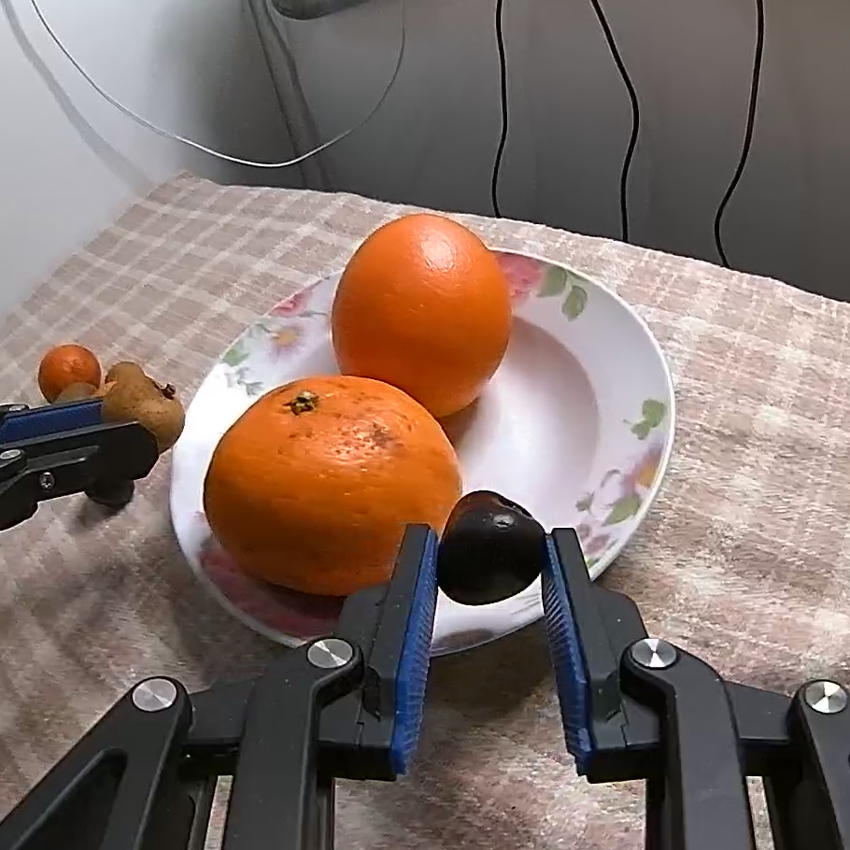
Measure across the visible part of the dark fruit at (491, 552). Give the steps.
Real size: about 2.4 cm
Opposite edges: (483, 606), (500, 496)
Size in the image = sqrt((500 - 483)^2 + (606 - 496)^2) = 111 px
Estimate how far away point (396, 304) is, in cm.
18.3
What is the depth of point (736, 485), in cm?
19.0
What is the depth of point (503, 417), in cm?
21.6
